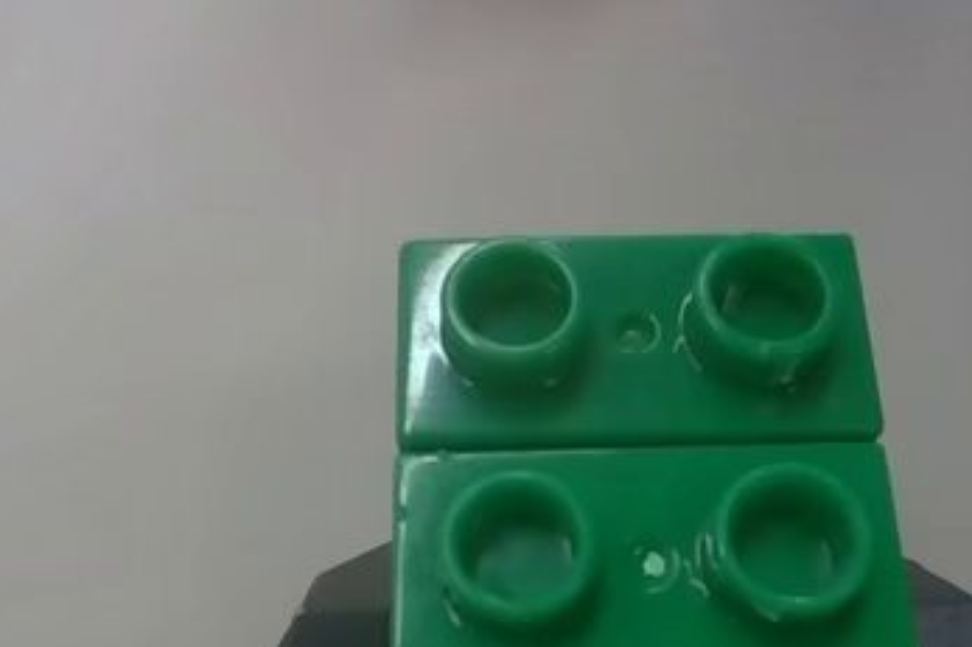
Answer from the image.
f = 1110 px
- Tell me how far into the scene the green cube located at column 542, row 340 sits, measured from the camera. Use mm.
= 75
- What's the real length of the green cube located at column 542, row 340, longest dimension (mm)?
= 33
